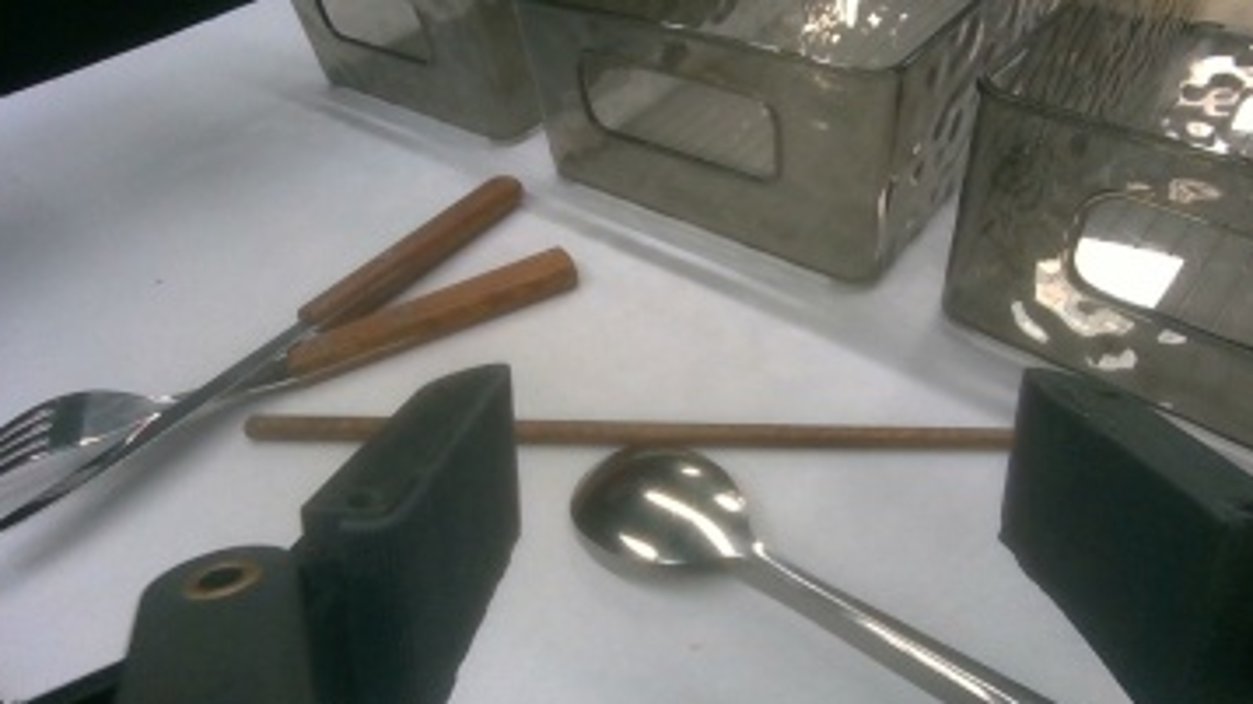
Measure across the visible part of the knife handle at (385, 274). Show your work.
Actual span ≈ 9.7 cm
Edge pixels: (313, 325), (521, 182)
Span in pixels = √((521 - 313)² + (325 - 182)²) = 252 px
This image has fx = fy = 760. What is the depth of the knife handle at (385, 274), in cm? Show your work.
Distance from the camera = focal length × actual span / span in pixels = 760 × 9.7 / 252 = 29.3 cm
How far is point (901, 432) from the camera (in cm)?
21.1
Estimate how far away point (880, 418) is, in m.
0.22
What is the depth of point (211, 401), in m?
0.23
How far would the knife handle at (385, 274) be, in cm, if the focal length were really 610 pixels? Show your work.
Distance from the camera = focal length × actual span / span in pixels = 610 × 9.7 / 252 = 23.5 cm
